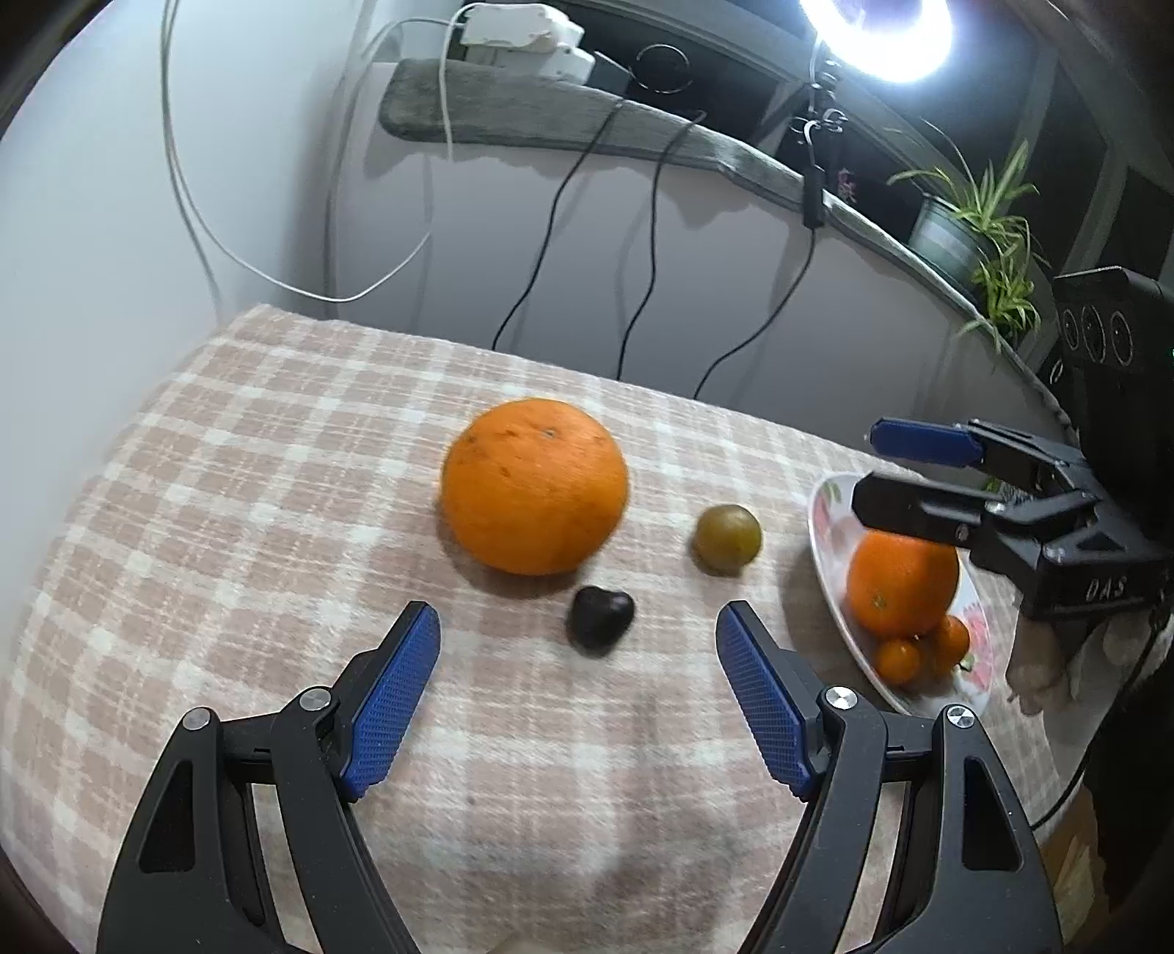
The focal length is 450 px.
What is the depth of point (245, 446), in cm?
17.3
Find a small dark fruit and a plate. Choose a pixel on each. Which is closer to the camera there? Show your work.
Small dark fruit: pixel (601, 617), depth ~ 16.0 cm
Plate: pixel (833, 528), depth ~ 23.4 cm
Depths: 16.0 < 23.4
Closer to the camera: small dark fruit
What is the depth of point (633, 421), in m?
0.275
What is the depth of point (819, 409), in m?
0.543
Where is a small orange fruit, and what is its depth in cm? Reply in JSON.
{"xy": [899, 657], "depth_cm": 16.1}
